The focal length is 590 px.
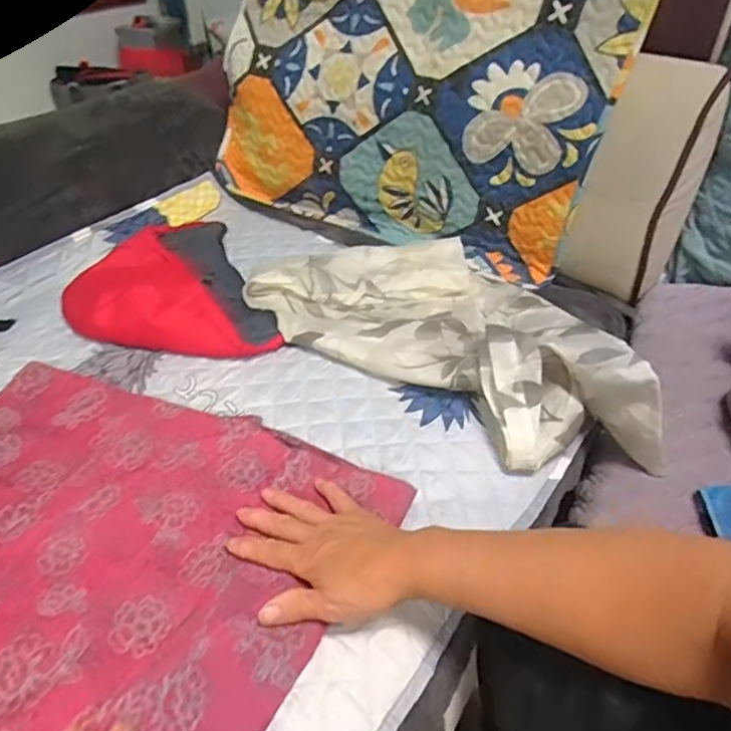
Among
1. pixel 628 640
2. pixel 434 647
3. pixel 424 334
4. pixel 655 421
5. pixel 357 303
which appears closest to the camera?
pixel 628 640

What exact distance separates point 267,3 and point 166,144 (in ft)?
1.064

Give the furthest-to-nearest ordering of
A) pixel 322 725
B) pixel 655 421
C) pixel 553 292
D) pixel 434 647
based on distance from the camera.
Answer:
pixel 553 292, pixel 655 421, pixel 434 647, pixel 322 725

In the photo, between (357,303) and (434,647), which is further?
(357,303)

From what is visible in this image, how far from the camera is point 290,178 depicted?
110.8cm

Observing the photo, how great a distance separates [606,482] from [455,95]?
2.010 ft

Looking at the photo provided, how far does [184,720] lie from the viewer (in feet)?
1.361

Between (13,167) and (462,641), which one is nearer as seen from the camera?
(462,641)

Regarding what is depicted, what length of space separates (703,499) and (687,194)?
0.464 metres

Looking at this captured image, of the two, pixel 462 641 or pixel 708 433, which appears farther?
pixel 708 433

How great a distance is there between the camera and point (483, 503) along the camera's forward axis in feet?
1.927

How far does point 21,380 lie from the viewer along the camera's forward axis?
679 millimetres

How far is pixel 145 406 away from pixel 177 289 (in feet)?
0.644

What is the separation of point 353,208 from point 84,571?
0.763m

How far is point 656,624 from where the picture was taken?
34.0 centimetres

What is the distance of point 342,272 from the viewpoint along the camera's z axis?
2.734 feet

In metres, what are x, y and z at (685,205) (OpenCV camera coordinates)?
(0.459, -0.231, 0.845)

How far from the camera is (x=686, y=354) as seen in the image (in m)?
0.752

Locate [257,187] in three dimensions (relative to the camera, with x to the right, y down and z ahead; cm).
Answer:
(-21.9, -35.9, 116.6)

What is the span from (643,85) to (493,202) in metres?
0.249

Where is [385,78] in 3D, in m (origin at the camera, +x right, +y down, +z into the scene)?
(0.031, -0.471, 0.950)

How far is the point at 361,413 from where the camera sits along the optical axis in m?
0.669

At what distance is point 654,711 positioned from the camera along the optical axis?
381mm
